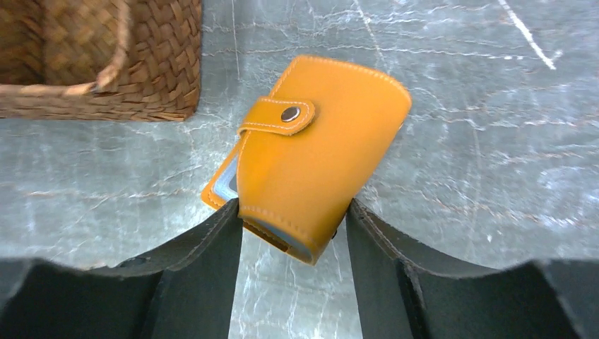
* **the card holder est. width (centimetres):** 7
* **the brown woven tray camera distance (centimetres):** 20
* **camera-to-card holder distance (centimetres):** 14
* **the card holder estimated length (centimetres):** 10
